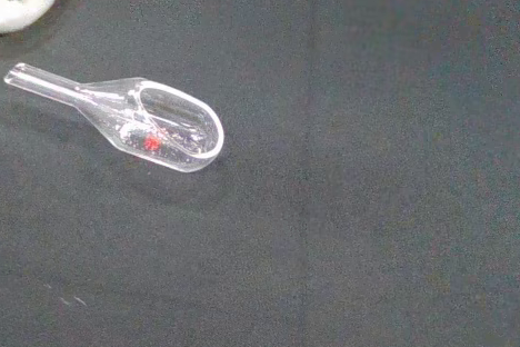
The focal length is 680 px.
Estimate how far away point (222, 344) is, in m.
0.29
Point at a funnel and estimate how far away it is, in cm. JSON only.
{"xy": [150, 120], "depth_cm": 32.4}
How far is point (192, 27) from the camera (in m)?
0.39
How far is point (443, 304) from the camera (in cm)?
32.6
